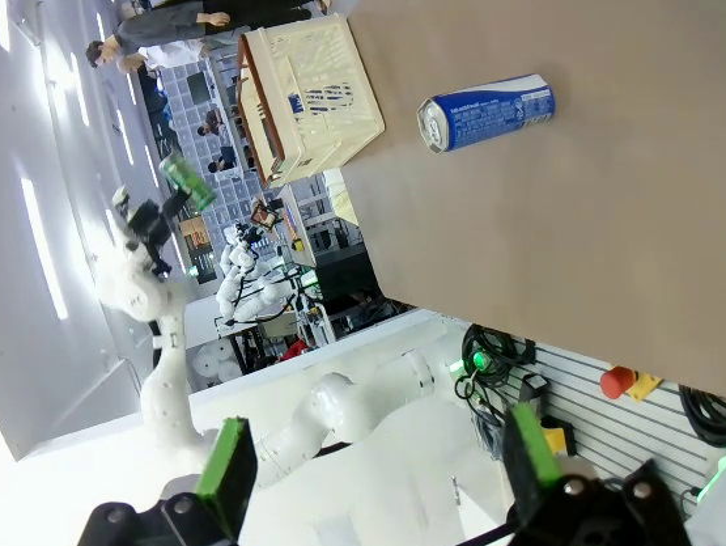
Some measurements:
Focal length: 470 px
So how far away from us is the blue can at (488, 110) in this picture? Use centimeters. Approximately 38.9 cm.
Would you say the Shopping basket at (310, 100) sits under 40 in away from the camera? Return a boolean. True
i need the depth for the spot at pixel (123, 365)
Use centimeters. Depth: 356.9 cm.
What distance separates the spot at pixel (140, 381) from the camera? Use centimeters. 382.5 cm, roughly.
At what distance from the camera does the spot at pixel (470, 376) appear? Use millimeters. Around 968 mm.
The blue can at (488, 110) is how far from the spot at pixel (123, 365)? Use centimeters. Just about 392.3 cm.
